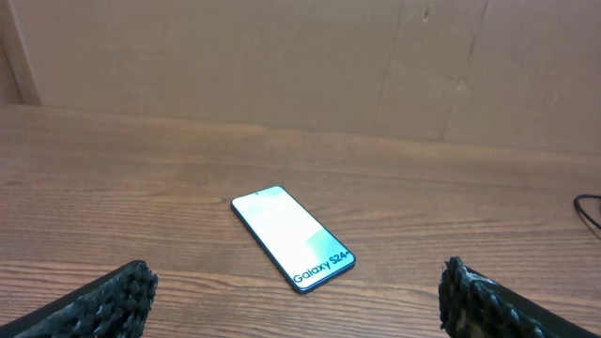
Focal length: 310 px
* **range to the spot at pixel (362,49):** 553 mm.
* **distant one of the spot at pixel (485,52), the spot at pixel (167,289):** The spot at pixel (485,52).
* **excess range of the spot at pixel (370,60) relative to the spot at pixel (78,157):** 107 mm.
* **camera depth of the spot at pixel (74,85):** 586 mm.
